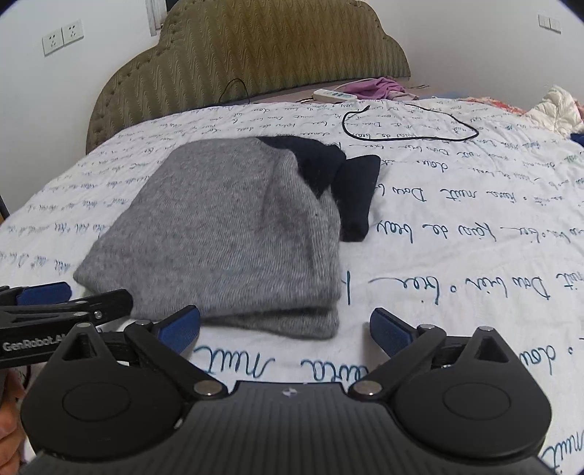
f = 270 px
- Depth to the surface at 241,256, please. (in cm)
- Roughly 18.6 cm.
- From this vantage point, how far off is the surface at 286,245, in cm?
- Roughly 17.6 cm.
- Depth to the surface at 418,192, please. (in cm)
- Roughly 26.1 cm.
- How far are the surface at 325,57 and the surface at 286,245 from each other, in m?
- Roughly 1.465 m.
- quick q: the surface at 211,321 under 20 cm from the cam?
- Yes.
